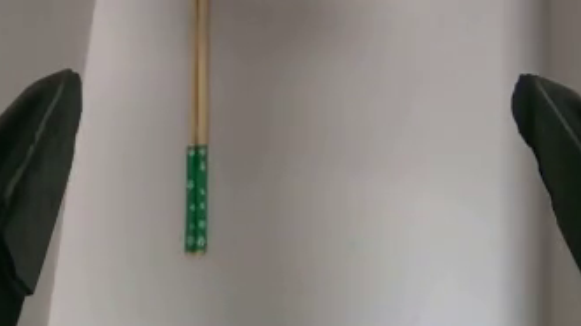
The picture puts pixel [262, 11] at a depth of 41.5 cm.
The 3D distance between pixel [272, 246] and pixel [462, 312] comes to 13.1 cm.
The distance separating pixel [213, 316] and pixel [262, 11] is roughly 21.8 cm.
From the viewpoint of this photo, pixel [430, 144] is 40.9 cm away.
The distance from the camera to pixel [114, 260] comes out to 40.6 cm.
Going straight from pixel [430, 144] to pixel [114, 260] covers 23.5 cm.
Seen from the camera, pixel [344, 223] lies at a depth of 40.6 cm.
